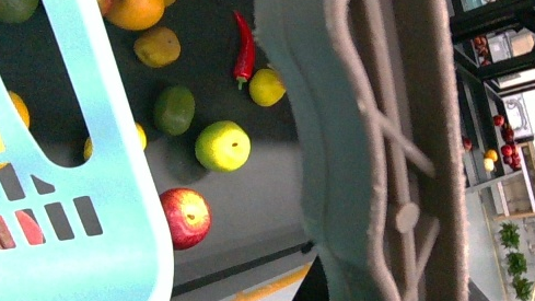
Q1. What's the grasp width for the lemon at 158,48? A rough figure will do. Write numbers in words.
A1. six centimetres

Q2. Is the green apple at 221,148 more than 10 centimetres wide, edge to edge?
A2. no

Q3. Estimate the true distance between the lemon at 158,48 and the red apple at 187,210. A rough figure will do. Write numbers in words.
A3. twenty-three centimetres

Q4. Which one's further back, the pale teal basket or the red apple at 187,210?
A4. the red apple

